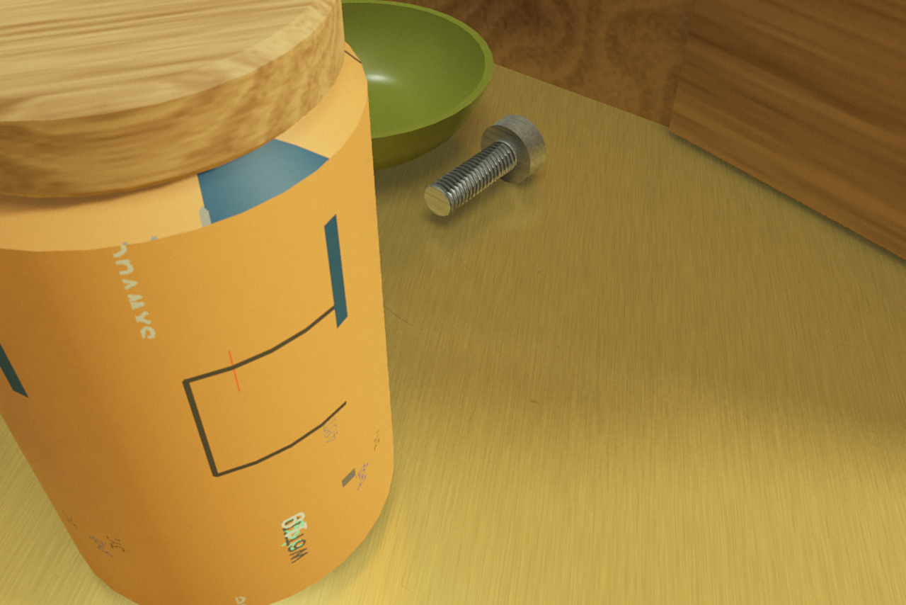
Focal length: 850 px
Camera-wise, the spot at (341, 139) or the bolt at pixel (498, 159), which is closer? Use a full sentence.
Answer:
In the depth comparison of the spot at (341, 139) and the bolt at pixel (498, 159), the closer one is the spot at (341, 139).
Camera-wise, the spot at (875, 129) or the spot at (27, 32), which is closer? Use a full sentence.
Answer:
In the depth comparison of the spot at (875, 129) and the spot at (27, 32), the closer one is the spot at (27, 32).
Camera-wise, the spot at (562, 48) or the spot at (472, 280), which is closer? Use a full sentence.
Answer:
In the depth comparison of the spot at (562, 48) and the spot at (472, 280), the closer one is the spot at (472, 280).
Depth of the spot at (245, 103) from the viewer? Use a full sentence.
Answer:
The distance from the camera to the spot at (245, 103) is 4.5 inches.
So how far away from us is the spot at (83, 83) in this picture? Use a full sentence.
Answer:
In this image, the depth of the spot at (83, 83) is roughly 4.2 inches.
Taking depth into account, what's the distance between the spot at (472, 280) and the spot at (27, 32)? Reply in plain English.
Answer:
Straight-line distance, the spot at (472, 280) to the spot at (27, 32): 6.8 inches.
